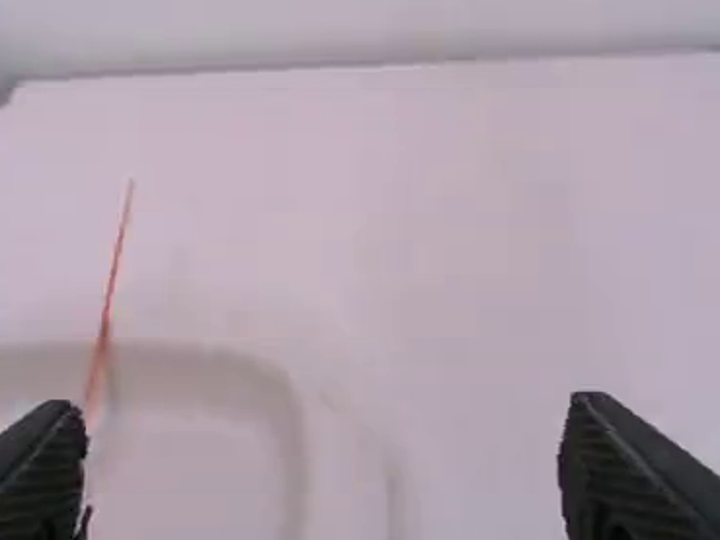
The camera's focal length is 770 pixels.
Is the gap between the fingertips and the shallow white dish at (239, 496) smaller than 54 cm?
yep
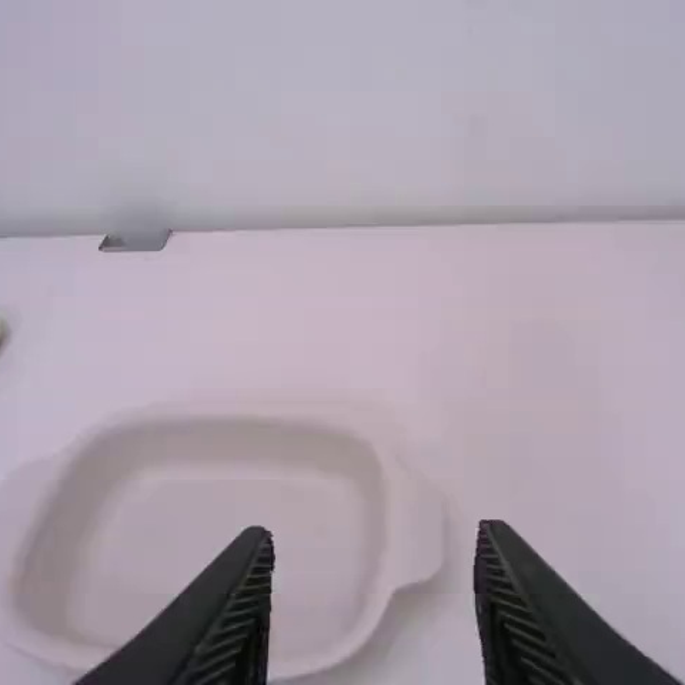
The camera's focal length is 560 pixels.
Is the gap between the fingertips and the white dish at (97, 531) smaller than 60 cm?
yep
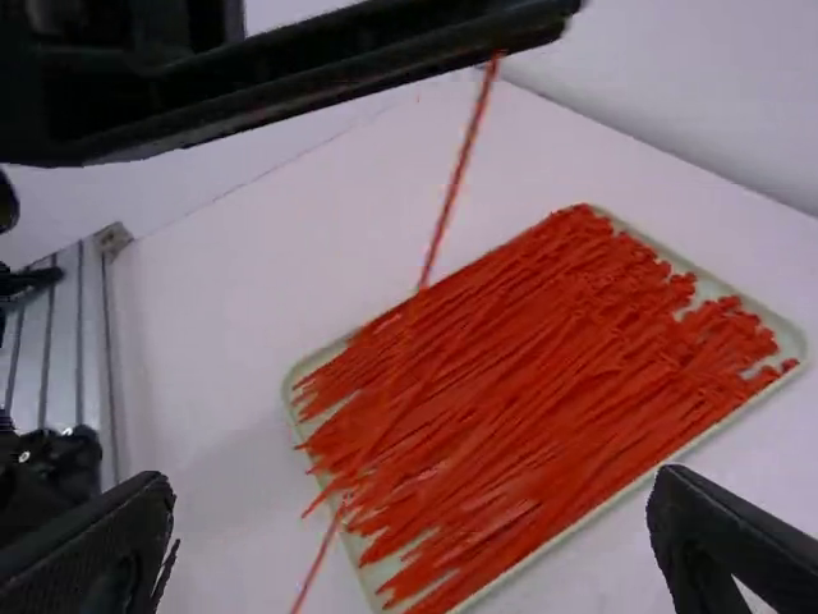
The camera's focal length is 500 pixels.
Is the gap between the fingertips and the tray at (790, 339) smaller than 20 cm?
nope
